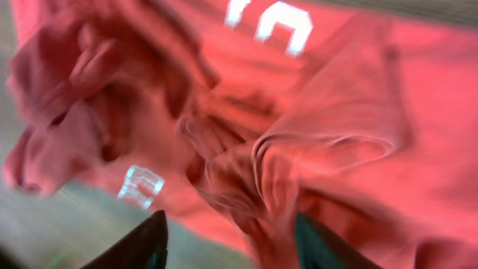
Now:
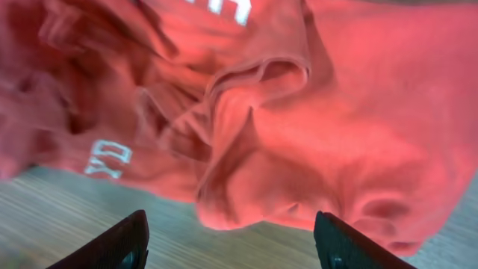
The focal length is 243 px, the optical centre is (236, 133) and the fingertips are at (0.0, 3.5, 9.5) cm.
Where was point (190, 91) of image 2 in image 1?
[232, 128]
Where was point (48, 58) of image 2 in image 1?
[82, 93]
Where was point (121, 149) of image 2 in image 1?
[154, 177]
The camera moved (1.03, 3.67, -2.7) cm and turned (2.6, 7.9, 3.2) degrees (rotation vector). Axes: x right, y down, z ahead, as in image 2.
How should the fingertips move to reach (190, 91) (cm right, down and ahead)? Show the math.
In image 1: (232, 128)
Lens distortion: small
With the camera's turn undone = (232, 128) rotated by (-2.6, -7.9, -3.2) degrees = (198, 140)
Disparity in y = 140 - 91 = 49 px
Pixels from centre = 140 - 133 = 7 px
Depth = (focal length * move down - pixels from centre * move ahead) / disparity = (243 * 3.67 - 7 * (-2.7)) / 49 = (891.81 - (-18.9)) / 49 = 910.71 / 49 = 18.6 cm
Right of the camera = (x - centre x) * depth / focal length = (190 - 236) * 18.6 / 243 = -3.5 cm
Down from the camera = (y - centre y) * depth / focal length = (91 - 133) * 18.6 / 243 = -3.2 cm
Offset = (right, down, depth) - fingertips = (-3.5, -3.2, 18.6) - (0.0, 3.5, 9.5) = (-3.5, -6.7, 9.1) cm
Between the fingers? no
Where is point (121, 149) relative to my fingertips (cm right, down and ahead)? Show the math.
In image 1: (154, 177)
Lens distortion: small
With the camera's turn undone = (154, 177) rotated by (-2.6, -7.9, -3.2) degrees = (117, 197)
Disparity in y = 197 - 149 = 48 px
Pixels from centre = 197 - 133 = 64 px
Depth = (focal length * move down - pixels from centre * move ahead) / disparity = (243 * 3.67 - 64 * (-2.7)) / 48 = (891.81 - (-172.8)) / 48 = 1064.61 / 48 = 22.2 cm
Right of the camera = (x - centre x) * depth / focal length = (121 - 236) * 22.2 / 243 = -10.5 cm
Down from the camera = (y - centre y) * depth / focal length = (149 - 133) * 22.2 / 243 = 1.5 cm
Offset = (right, down, depth) - fingertips = (-10.5, 1.5, 22.2) - (0.0, 3.5, 9.5) = (-10.5, -2.0, 12.7) cm
Between the fingers? no
